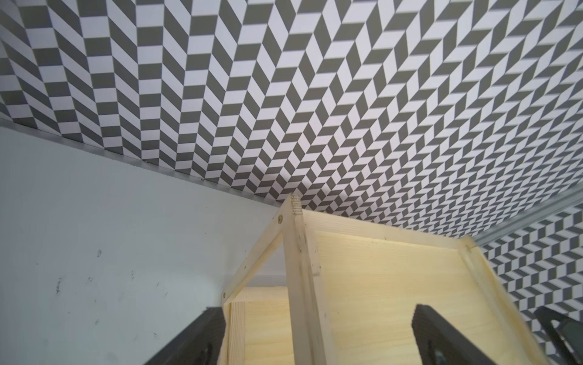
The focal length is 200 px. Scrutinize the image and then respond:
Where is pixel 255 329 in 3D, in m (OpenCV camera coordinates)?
(-0.074, 0.173, 0.283)

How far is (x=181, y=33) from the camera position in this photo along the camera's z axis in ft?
0.791

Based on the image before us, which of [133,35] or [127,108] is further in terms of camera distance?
[127,108]

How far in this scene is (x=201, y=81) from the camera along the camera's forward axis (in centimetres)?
28.0

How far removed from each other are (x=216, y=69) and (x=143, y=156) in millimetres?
208

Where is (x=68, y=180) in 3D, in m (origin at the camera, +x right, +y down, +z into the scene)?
(-0.334, -0.020, 0.283)

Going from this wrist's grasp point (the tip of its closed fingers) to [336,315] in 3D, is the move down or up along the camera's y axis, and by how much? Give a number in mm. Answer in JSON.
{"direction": "down", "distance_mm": 29}

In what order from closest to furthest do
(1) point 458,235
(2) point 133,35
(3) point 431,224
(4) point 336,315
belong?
(4) point 336,315, (2) point 133,35, (3) point 431,224, (1) point 458,235

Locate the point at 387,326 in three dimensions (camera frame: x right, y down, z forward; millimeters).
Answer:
(63, 98, 164)

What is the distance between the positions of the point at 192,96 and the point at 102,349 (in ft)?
0.984

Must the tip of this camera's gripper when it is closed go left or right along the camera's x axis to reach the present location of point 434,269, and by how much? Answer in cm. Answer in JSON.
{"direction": "right", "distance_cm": 14.9}

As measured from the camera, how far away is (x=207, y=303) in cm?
28.4

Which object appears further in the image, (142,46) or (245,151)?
(245,151)

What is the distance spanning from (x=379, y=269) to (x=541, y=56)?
15.31 inches

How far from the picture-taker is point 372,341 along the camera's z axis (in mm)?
149

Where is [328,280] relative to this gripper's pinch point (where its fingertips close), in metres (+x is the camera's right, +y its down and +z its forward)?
(0.015, 0.010, 0.060)

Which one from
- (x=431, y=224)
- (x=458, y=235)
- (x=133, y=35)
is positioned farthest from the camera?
(x=458, y=235)

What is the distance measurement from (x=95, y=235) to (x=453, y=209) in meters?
0.756

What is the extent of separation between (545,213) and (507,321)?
594mm

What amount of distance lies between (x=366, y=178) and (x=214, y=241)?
1.070 feet

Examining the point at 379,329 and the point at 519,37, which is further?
the point at 519,37

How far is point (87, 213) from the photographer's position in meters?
0.273

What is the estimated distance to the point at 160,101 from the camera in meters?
0.294

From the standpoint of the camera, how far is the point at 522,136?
410 mm

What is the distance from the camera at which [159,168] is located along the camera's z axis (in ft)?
1.206

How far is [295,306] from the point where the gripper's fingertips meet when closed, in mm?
35

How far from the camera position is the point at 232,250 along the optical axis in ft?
1.138
